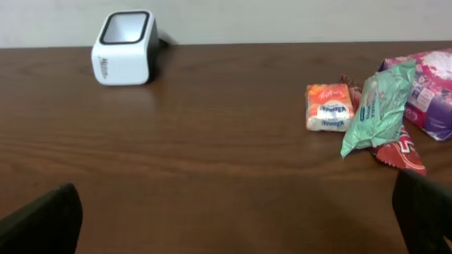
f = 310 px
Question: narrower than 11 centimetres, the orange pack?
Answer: yes

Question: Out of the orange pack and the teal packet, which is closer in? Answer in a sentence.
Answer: The teal packet is closest.

